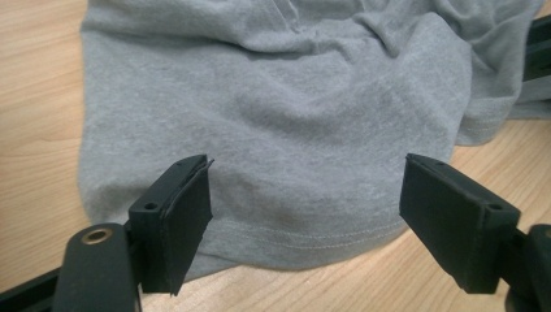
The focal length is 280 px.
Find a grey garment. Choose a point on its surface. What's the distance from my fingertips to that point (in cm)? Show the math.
Where the fingertips would meet: pixel (300, 174), depth ≈ 11.4 cm
Grey garment: pixel (304, 89), depth ≈ 20.8 cm
Ahead = object depth - fingertip depth = 20.8 - 11.4 = 9.4 cm
Right of the fingertips ≈ 1.1 cm
Down from the fingertips ≈ -5.7 cm
Distance = √(ahead² + right² + down²) = √(9.4² + 1.1² + (-5.7)²) = 11.0 cm
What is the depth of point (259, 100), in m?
0.197
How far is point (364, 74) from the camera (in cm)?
22.0
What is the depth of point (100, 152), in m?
0.180
